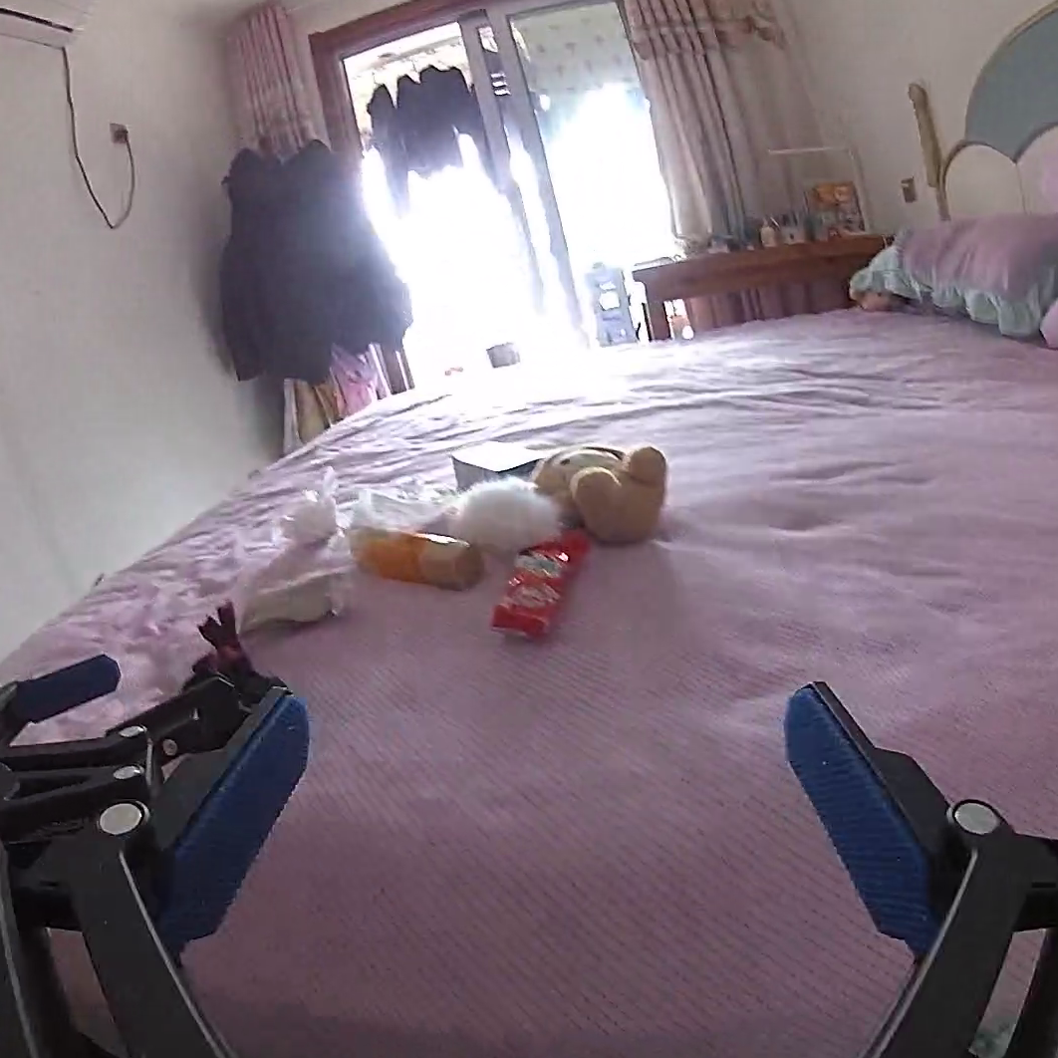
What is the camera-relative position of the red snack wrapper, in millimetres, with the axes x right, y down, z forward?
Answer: (-2, 36, 360)
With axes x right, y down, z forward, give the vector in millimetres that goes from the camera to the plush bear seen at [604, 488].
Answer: (43, -23, 420)
